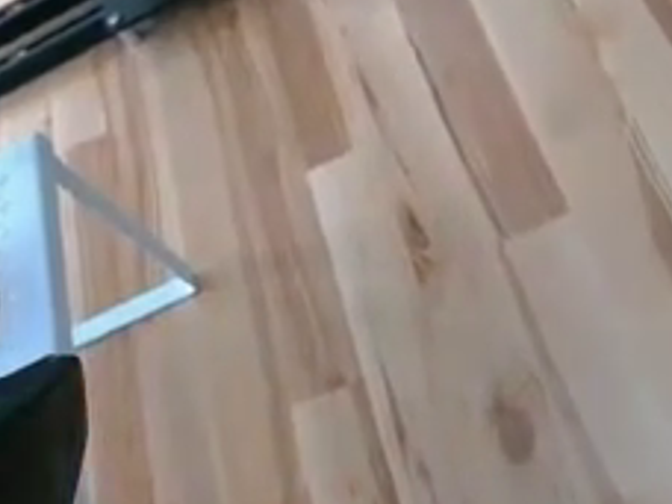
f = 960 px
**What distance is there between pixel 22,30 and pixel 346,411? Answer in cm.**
about 46.1 cm

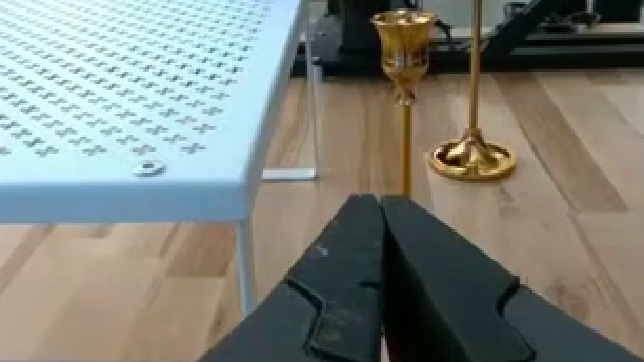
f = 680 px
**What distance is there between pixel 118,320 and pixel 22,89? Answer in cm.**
about 15.7 cm

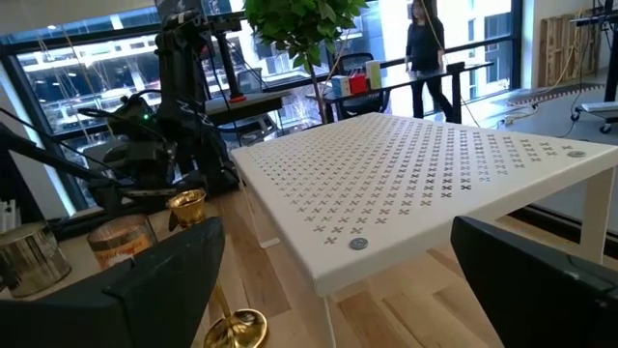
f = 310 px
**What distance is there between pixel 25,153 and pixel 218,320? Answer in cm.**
about 54.3 cm

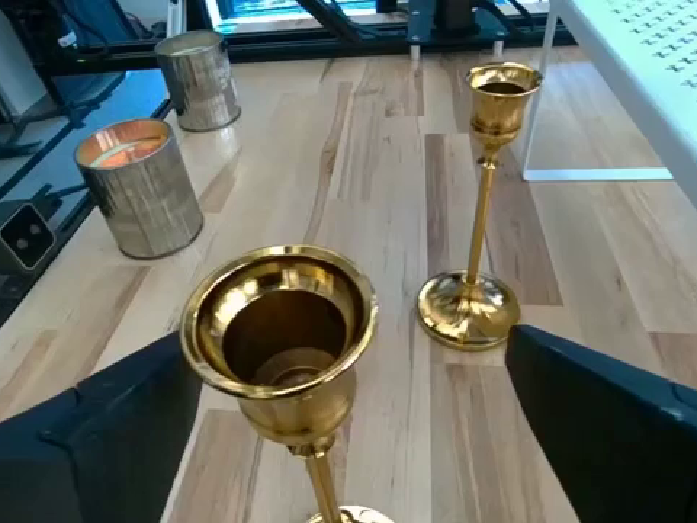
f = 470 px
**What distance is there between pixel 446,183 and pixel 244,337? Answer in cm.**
about 36.1 cm

